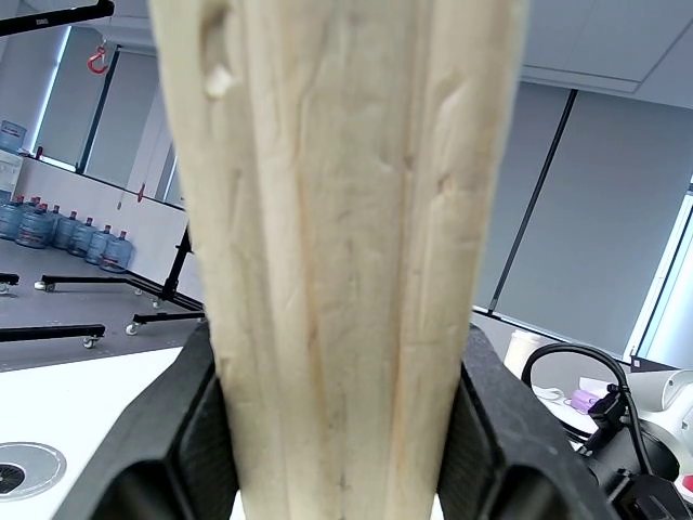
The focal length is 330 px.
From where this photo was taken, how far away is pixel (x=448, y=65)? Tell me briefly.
Depth: 0.042m.
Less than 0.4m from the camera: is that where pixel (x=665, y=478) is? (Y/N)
Y.
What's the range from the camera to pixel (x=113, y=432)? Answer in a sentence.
It's about 0.053m away.
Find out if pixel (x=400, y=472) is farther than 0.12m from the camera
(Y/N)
N.
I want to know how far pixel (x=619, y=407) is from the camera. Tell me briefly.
About 0.247m.
